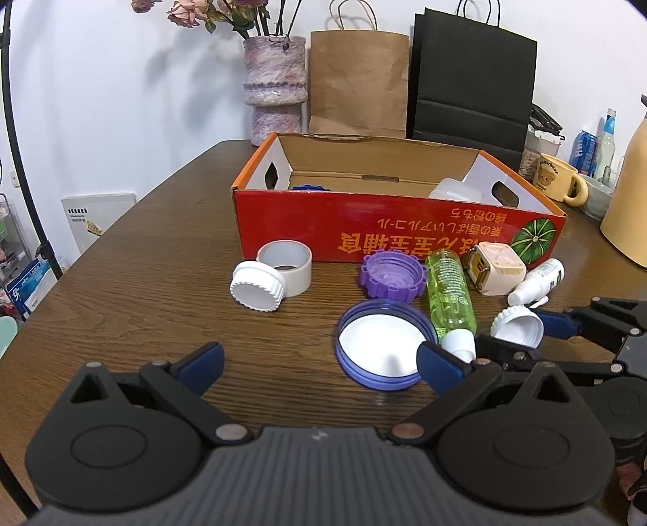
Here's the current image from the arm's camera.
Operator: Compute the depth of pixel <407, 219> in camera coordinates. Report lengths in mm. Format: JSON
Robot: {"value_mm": 245}
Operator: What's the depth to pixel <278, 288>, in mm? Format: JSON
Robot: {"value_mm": 210}
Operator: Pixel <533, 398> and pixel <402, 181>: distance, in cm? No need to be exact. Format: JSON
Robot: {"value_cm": 44}
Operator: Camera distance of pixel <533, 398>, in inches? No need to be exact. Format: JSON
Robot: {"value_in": 3}
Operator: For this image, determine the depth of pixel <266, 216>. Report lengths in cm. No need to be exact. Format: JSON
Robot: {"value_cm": 25}
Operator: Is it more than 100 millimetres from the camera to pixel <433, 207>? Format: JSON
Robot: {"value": true}
